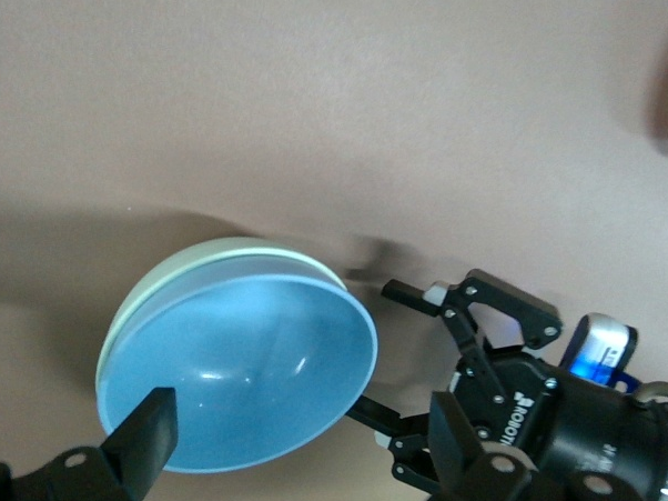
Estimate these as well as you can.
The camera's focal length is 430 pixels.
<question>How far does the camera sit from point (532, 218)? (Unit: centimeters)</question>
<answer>34.5</answer>
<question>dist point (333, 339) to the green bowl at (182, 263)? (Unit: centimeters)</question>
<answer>10.0</answer>
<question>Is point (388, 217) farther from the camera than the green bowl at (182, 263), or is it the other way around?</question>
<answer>point (388, 217)</answer>
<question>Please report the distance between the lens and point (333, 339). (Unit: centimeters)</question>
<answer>25.3</answer>
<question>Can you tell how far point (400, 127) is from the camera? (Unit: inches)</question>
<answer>10.5</answer>
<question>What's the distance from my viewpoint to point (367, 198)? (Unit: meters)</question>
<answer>0.277</answer>
